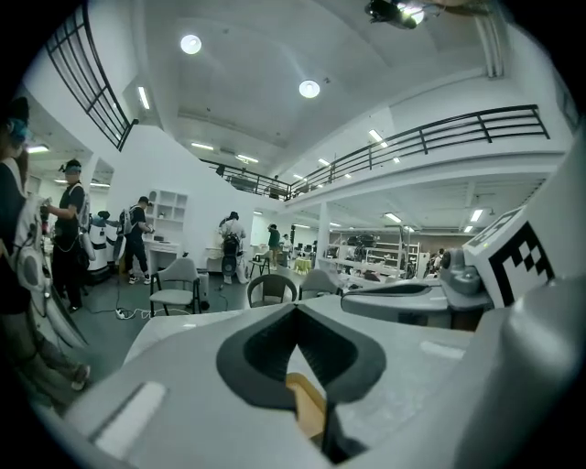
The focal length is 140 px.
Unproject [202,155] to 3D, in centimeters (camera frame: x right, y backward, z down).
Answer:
(-508.4, -624.8, -452.6)

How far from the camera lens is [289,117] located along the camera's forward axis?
4.166 metres

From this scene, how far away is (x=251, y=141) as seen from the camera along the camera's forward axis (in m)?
5.594

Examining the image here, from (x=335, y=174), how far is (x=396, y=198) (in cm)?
198.2

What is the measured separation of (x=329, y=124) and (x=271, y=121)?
7.397ft

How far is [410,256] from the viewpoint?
5326 mm

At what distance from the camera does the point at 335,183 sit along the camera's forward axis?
10.747ft

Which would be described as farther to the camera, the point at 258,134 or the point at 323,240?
the point at 258,134

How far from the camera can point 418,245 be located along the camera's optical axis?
16.444 ft

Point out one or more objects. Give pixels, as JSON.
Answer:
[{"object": "balcony rail", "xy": [475, 124]}]

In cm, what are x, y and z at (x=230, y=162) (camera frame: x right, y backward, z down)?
(-361.2, -689.6, -418.2)

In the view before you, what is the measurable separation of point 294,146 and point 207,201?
4.620 meters

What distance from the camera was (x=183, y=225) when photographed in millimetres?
2543

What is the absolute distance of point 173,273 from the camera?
1192 mm

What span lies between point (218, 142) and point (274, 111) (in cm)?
343.1

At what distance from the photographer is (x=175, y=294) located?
41.32 inches

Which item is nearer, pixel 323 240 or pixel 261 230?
pixel 323 240

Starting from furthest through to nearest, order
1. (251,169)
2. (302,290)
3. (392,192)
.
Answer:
(251,169) > (392,192) > (302,290)
